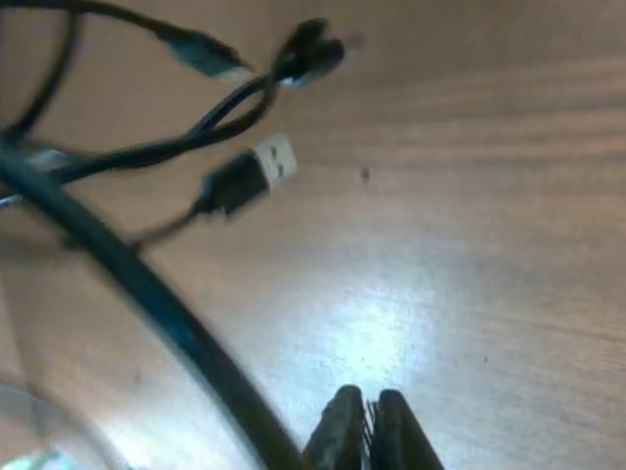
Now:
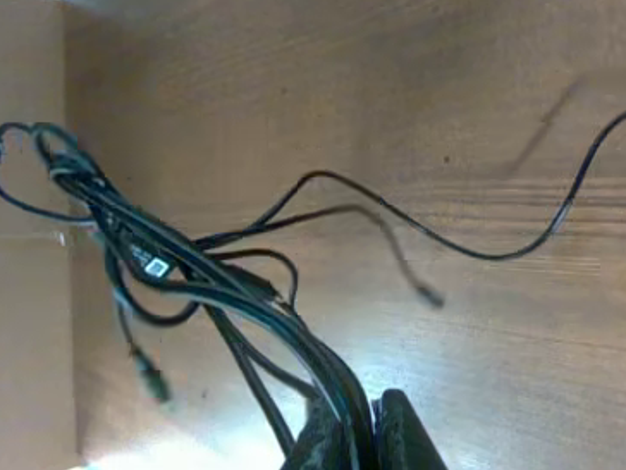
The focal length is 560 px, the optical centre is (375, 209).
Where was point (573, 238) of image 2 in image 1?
[576, 166]
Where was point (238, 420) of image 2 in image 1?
[175, 412]
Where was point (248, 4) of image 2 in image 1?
out of view
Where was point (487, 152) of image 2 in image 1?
[426, 34]
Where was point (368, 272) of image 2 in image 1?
[286, 231]
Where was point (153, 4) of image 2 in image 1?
out of view
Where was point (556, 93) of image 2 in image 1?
out of view
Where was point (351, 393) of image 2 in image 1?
on the gripper
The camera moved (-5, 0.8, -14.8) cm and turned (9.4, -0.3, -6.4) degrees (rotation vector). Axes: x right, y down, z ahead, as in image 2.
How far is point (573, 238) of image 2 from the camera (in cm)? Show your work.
Match in image 1: (576, 166)
Lens distortion: small
Corrected for the turn = (576, 166) rotated by (-9.4, 0.3, 6.4) degrees = (579, 281)
Parallax in y = 281 - 238 = 43 px
Pixels from centre = 281 - 209 = 72 px
Depth = (focal length · move down - pixels from centre · move ahead) / parallax = (560 · 0.8 - 72 · (-14.8)) / 43 = (448 - (-1065.6)) / 43 = 1513.6 / 43 = 35.2 cm
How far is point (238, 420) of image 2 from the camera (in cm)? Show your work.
Match in image 1: (175, 412)
Lens distortion: small
Corrected for the turn = (175, 412) rotated by (-9.4, 0.3, 6.4) degrees = (135, 497)
Parallax in x = 135 - 238 = -103 px
Pixels from centre = 135 - 375 = -240 px
Depth = (focal length · move right - pixels from centre · move ahead) / parallax = (560 · (-5) - (-240) · (-14.8)) / (-103) = (-2800 - 3552) / (-103) = -6352 / (-103) = 61.7 cm
